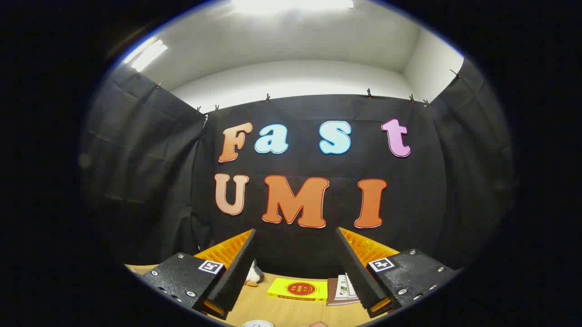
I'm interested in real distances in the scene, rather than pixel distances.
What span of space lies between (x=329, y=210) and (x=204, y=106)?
6.146 ft

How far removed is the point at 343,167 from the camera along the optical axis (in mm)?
741

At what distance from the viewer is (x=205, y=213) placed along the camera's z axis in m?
0.947

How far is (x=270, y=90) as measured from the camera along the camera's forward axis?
1.271 meters

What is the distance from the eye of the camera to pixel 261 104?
102.9cm

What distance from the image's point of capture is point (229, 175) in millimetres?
939

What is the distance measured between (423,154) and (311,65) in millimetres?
1531

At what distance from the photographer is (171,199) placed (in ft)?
2.646

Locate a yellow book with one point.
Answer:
[298, 290]

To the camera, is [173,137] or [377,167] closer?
[377,167]

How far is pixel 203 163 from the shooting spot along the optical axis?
1.048 meters

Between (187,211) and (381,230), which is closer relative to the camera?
(381,230)

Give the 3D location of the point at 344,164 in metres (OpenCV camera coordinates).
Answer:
(0.252, -0.032, 0.744)

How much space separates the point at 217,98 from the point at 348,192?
1788 mm

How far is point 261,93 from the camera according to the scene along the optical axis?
126.3 centimetres

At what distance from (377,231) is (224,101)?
1878 millimetres

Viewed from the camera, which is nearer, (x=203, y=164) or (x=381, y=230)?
(x=381, y=230)

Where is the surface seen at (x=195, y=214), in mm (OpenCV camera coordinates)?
(-790, 404, 935)
